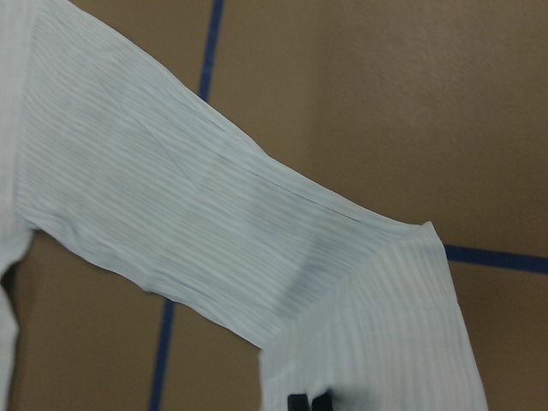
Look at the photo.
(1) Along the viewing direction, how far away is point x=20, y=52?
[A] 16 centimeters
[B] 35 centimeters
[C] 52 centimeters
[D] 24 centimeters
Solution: B
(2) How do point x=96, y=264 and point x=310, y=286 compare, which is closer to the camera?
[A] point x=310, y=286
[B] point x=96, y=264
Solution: A
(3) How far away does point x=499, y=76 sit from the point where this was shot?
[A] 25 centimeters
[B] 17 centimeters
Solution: A
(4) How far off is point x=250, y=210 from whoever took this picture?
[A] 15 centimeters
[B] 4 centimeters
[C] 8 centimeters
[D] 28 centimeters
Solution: D
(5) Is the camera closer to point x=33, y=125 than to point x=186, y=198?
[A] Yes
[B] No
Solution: B
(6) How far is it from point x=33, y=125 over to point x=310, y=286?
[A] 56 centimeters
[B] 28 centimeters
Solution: B
